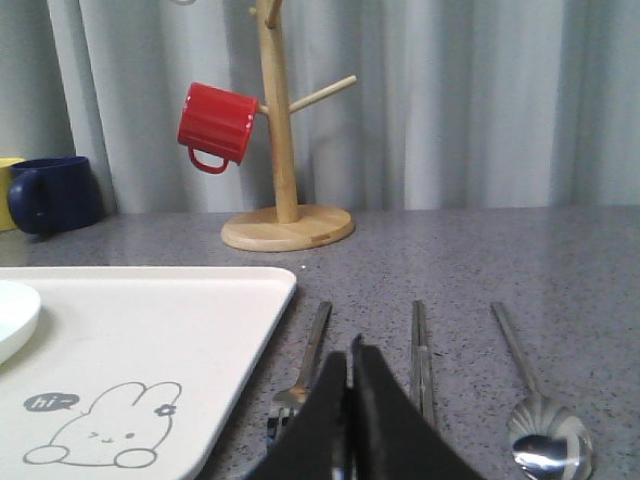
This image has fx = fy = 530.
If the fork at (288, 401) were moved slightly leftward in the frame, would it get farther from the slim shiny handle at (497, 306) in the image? Yes
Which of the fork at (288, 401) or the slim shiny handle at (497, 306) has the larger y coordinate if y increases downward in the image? The fork
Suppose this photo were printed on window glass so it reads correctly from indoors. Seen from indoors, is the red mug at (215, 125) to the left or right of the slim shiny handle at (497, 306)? Left
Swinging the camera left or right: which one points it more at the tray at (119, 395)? Left
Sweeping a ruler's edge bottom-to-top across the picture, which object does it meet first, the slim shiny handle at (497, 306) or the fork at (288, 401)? The fork
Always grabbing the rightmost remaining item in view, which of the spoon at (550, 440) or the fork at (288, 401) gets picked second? The fork
